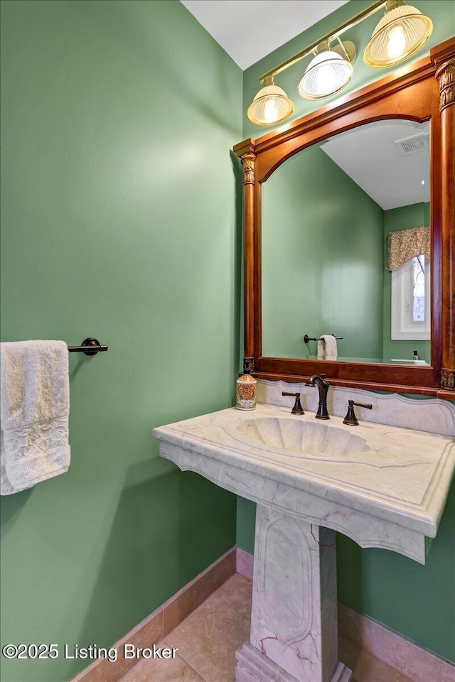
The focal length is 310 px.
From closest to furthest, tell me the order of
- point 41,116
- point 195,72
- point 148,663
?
1. point 41,116
2. point 148,663
3. point 195,72

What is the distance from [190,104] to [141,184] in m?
0.48

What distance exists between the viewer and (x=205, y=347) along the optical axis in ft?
4.51

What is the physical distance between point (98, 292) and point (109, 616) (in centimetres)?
107

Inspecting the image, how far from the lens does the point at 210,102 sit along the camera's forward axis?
1382mm

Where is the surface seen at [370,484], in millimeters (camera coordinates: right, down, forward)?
(311, 312, 677)

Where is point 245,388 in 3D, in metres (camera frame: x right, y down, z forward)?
(0.08, 0.21, 1.35)

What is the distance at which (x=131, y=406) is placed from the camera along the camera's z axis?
1.09 metres

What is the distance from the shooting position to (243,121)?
156 centimetres

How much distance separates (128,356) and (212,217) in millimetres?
743

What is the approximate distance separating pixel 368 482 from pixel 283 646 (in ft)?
2.32

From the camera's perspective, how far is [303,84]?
1.21 metres

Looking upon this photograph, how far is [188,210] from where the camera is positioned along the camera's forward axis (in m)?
1.28

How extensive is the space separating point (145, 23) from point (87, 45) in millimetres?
309

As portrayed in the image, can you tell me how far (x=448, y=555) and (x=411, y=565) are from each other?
127 millimetres

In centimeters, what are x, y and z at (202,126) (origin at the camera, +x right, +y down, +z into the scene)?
(-11, -92, 134)

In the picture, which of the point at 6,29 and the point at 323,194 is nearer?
the point at 6,29

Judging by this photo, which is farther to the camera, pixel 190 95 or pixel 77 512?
pixel 190 95

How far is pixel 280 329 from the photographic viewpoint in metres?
1.46

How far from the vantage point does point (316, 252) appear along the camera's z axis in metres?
1.37

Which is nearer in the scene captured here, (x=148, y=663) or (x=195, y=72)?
(x=148, y=663)

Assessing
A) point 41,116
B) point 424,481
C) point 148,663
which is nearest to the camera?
point 424,481

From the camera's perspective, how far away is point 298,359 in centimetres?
137
